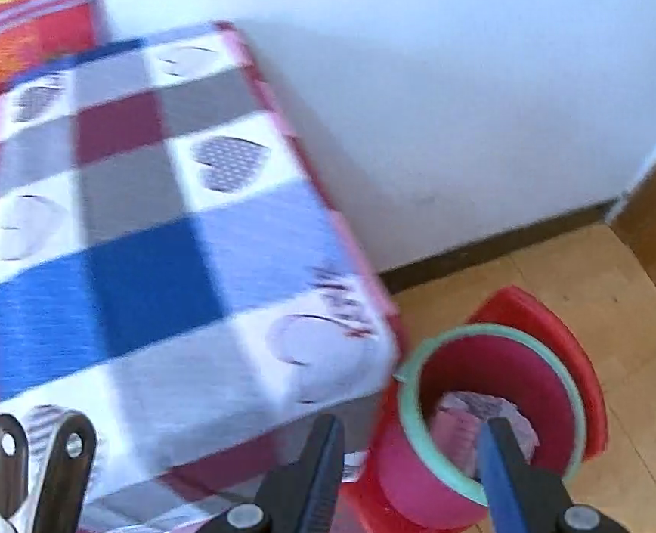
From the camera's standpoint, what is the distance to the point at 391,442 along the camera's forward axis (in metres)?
0.55

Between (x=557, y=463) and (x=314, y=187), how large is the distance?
0.47 meters

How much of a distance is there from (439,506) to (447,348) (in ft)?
0.67

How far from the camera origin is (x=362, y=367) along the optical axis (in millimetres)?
236

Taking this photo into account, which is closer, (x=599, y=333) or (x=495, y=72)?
(x=495, y=72)

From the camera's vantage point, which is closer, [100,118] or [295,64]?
[100,118]

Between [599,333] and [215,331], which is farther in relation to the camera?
[599,333]

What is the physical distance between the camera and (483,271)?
125.1 cm

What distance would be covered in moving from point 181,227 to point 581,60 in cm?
78.4

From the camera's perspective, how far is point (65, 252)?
0.26m

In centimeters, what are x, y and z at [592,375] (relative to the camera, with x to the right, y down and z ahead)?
(36.1, 14.7, 54.9)

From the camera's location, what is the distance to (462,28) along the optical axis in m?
0.57

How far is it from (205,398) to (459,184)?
80.0 cm

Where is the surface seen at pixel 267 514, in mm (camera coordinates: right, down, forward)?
(-13, 46, 78)

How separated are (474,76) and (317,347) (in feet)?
1.96

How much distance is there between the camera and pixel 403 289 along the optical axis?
3.893 ft

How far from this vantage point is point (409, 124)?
707mm

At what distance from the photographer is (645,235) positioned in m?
1.29

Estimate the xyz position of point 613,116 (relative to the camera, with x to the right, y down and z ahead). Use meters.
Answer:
(0.654, -0.376, 0.907)

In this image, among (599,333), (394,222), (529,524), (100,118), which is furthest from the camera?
(599,333)

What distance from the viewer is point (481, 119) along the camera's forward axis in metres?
0.76

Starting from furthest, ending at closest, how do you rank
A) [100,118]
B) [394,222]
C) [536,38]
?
1. [394,222]
2. [536,38]
3. [100,118]
